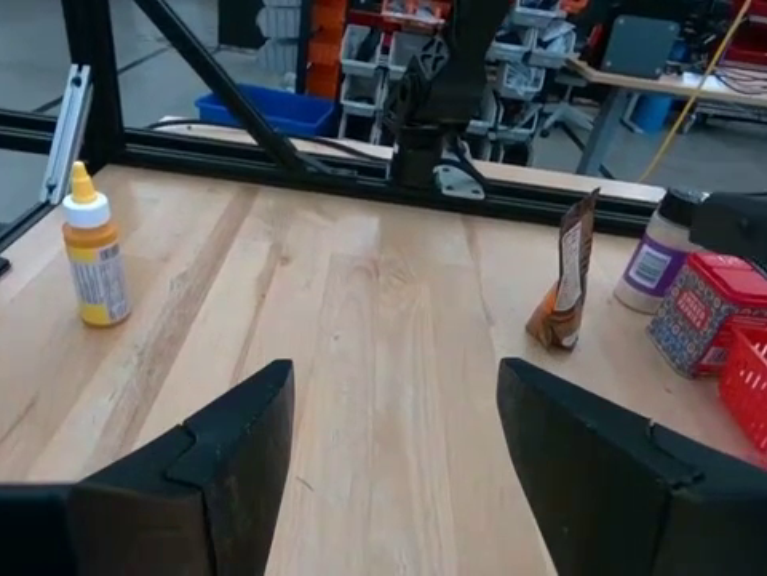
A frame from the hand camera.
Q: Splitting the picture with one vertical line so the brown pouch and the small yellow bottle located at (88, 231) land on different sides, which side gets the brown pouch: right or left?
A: right
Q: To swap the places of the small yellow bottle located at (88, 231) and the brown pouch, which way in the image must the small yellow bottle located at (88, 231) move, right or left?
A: right
